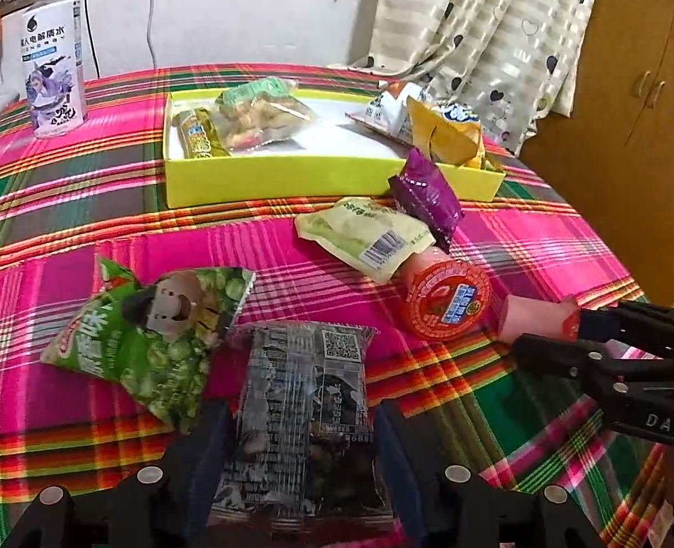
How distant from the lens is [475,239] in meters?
0.252

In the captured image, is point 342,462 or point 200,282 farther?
point 200,282

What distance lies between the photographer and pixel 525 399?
15.9 cm

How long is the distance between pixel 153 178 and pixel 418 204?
0.181m

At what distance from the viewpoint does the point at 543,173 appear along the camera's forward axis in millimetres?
976

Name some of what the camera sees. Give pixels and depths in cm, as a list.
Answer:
- dark crinkly foil packet (303,426): 10.1 cm

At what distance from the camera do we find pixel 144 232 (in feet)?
0.580

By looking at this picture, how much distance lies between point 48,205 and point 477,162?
34.1cm

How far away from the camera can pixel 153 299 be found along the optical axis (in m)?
0.108

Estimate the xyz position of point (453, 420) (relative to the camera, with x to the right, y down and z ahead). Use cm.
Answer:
(5.5, 6.4, 14.2)

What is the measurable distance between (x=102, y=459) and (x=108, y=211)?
0.155 meters

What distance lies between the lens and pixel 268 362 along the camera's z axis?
115 millimetres

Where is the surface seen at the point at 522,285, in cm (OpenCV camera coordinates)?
(13.6, 0.4, 22.9)

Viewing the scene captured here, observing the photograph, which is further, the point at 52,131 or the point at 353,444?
the point at 52,131

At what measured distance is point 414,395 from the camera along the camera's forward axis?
0.480 feet

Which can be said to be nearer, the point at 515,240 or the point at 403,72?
the point at 515,240

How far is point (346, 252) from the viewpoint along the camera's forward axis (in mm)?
172

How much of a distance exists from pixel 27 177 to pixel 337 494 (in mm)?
320
